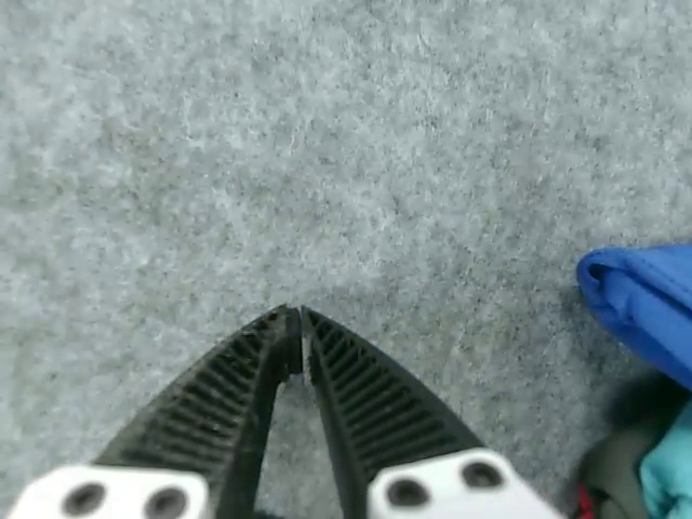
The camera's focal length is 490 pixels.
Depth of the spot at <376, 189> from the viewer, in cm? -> roughly 14.9 cm
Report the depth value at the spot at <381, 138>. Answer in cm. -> roughly 15.0 cm
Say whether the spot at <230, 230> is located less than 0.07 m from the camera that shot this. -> no
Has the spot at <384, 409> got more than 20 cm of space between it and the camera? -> no
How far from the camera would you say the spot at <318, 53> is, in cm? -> roughly 14.7 cm
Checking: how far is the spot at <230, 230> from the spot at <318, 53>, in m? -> roughly 0.059 m
